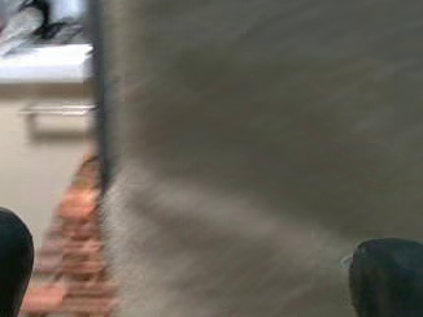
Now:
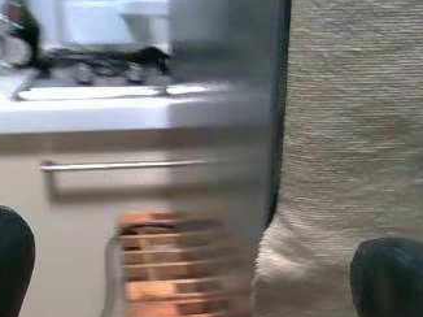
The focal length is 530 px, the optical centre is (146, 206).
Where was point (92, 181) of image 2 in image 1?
[65, 124]
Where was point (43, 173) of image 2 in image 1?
[25, 117]
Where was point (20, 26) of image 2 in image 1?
out of view
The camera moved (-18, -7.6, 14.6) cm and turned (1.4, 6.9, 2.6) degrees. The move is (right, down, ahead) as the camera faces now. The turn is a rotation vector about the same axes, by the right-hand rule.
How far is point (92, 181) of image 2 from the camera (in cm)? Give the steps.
In image 1: (65, 124)
Lens distortion: small
With the camera's turn undone = (65, 124) rotated by (-1.4, -6.9, -2.6) degrees = (-5, 141)
Shift in x = -5 - 92 = -97 px
Pixels from centre = -5 - 146 = -151 px
Depth = (focal length * move right - pixels from centre * move ahead) / shift = (530 * (-18) - (-151) * 14.6) / (-97) = (-9540 - (-2204.6)) / (-97) = -7335.4 / (-97) = 75.6 cm
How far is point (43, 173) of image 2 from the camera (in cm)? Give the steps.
In image 1: (25, 117)
Lens distortion: small
With the camera's turn undone = (25, 117) rotated by (-1.4, -6.9, -2.6) degrees = (-48, 135)
Shift in x = -48 - 43 = -91 px
Pixels from centre = -48 - 146 = -194 px
Depth = (focal length * move right - pixels from centre * move ahead) / shift = (530 * (-18) - (-194) * 14.6) / (-91) = (-9540 - (-2832.4)) / (-91) = -6707.6 / (-91) = 73.7 cm
